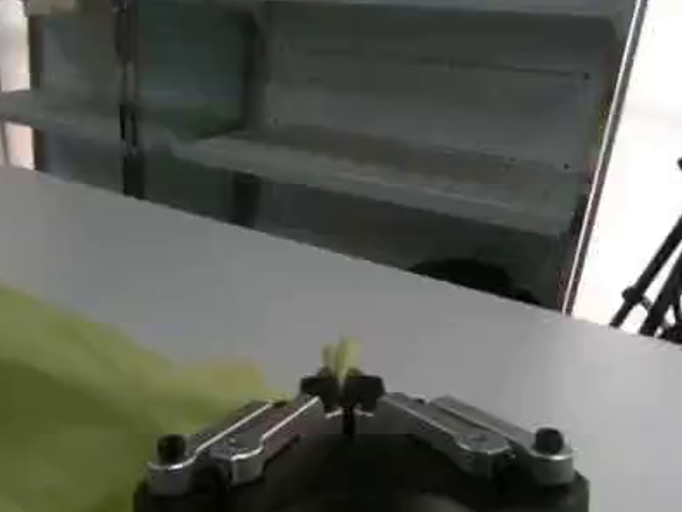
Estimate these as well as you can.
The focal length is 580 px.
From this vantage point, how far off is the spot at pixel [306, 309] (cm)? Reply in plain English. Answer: The range from the camera to the spot at pixel [306, 309] is 50.3 cm.
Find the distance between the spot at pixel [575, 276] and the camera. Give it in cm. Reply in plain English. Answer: Relative to the camera, the spot at pixel [575, 276] sits at a depth of 135.4 cm.
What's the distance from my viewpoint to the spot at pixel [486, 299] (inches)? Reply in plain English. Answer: From the viewpoint of this photo, the spot at pixel [486, 299] is 21.5 in away.
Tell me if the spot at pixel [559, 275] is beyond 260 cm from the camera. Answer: No.
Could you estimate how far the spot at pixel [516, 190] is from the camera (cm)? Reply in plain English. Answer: The camera sees the spot at pixel [516, 190] at a depth of 114.9 cm.
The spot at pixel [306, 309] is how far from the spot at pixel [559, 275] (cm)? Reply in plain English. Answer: A string stretched from the spot at pixel [559, 275] to the spot at pixel [306, 309] would measure 100.7 cm.
